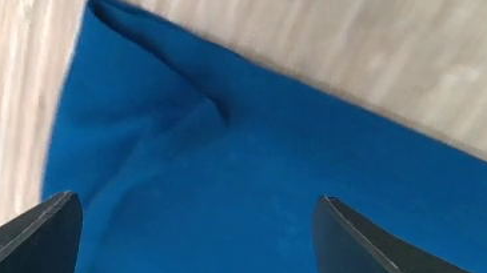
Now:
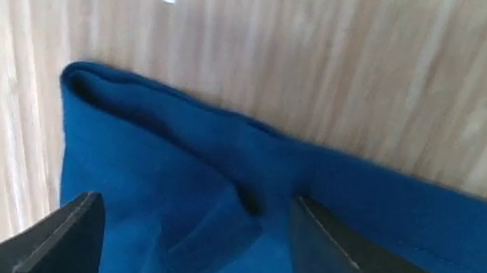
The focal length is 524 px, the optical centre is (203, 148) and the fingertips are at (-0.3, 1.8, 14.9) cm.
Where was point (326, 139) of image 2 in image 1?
[281, 66]
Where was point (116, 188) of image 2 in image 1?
[110, 99]
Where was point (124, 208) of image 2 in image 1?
[115, 114]
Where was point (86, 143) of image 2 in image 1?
[90, 60]
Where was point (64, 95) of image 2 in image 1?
[80, 19]
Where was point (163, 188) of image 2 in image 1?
[152, 99]
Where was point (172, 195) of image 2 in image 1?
[159, 105]
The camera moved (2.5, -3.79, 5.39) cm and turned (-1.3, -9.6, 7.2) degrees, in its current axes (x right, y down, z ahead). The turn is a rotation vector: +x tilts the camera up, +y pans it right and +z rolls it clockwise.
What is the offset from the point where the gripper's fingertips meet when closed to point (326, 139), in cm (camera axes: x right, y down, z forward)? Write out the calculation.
Same point in image 1: (281, 66)
Lens distortion: small
Without the rotation = (281, 66) rotated by (1.3, 9.6, -7.2) degrees = (362, 35)
Parallax in y = 35 - 139 = -104 px
Pixels from centre = 35 - 148 = -113 px
Depth = (focal length * move down - pixels from centre * move ahead) / parallax = (524 * (-3.79) - (-113) * 5.39) / (-104) = (-1985.96 - (-609.07)) / (-104) = -1376.89 / (-104) = 13.2 cm
Right of the camera = (x - centre x) * depth / focal length = (326 - 203) * 13.2 / 524 = 3.1 cm
Down from the camera = (y - centre y) * depth / focal length = (139 - 148) * 13.2 / 524 = -0.2 cm
From the fingertips = (right, down, depth) - fingertips = (3.1, -0.2, 13.2) - (-0.3, 1.8, 14.9) = (3.4, -2.0, -1.7) cm
Between the fingers? no
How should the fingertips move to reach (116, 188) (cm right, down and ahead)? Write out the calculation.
Same point in image 1: (110, 99)
Lens distortion: small
Without the rotation = (110, 99) rotated by (1.3, 9.6, -7.2) degrees = (192, 94)
Parallax in y = 94 - 188 = -94 px
Pixels from centre = 94 - 148 = -54 px
Depth = (focal length * move down - pixels from centre * move ahead) / parallax = (524 * (-3.79) - (-54) * 5.39) / (-94) = (-1985.96 - (-291.06)) / (-94) = -1694.9 / (-94) = 18.0 cm
Right of the camera = (x - centre x) * depth / focal length = (116 - 203) * 18.0 / 524 = -3.0 cm
Down from the camera = (y - centre y) * depth / focal length = (188 - 148) * 18.0 / 524 = 1.4 cm
From the fingertips = (right, down, depth) - fingertips = (-3.0, 1.4, 18.0) - (-0.3, 1.8, 14.9) = (-2.7, -0.4, 3.1) cm
Between the fingers? no
